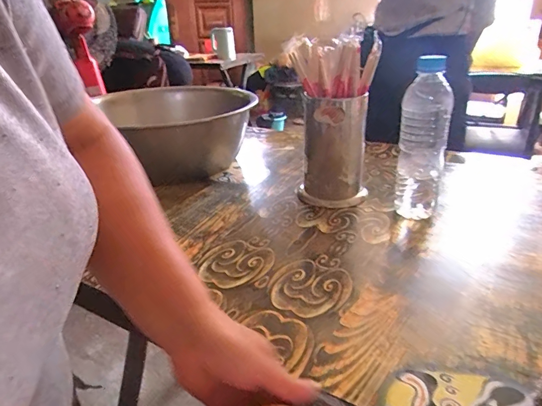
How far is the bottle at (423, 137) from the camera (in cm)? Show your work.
Endpoints: (431, 55), (417, 220)
Physical size ≈ 23.5 cm
Apparent size = √((431 − 417)² + (220 − 55)²) = 166 px
Focal length ≈ 390 px
Distance from the camera = focal length × physical size / apparent size = 390 × 23.5 / 166 = 55.2 cm
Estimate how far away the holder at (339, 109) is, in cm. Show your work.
Endpoints: (334, 37), (347, 207)
Physical size ≈ 27.6 cm
Apparent size = √((347 − 334)² + (207 − 37)²) = 170 px
Distance from the camera = focal length × physical size / apparent size = 390 × 27.6 / 170 = 63.3 cm
